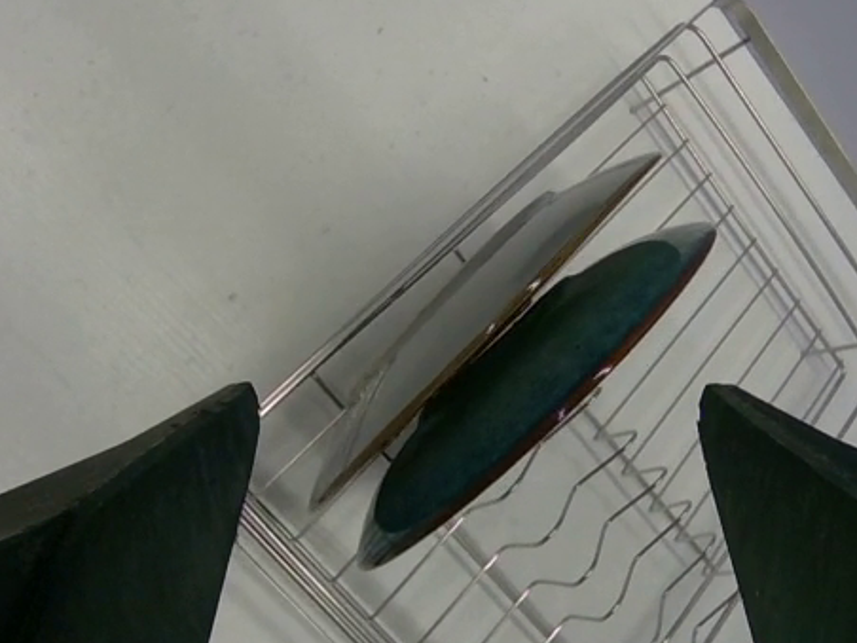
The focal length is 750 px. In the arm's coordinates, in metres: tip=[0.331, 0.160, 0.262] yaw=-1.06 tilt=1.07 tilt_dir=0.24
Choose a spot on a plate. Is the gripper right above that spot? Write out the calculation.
Plate: at (522, 389)
Where the gripper would land: (250, 408)
Error right in the picture ≈ 0.057 m
Error up in the picture ≈ 0.005 m
Picture right, in the arm's axes = (cos(yaw), sin(yaw)) = (cos(-1.06), sin(-1.06)) = (0.489, -0.872)
Picture up, in the arm's axes = (-sin(yaw), cos(yaw)) = (0.872, 0.489)
Move = error right × picture right + error up × picture up = 0.057 × (0.489, -0.872) + 0.005 × (0.872, 0.489) = (0.032, -0.047) m
Goal = tip + move = (0.331, 0.160) + (0.032, -0.047) = (0.363, 0.113) m
Distance to move = √(0.032² + (-0.047)²) = 0.057 m
Lined up (within 0.02 m)? 0.057 ≥ 0.02, so no
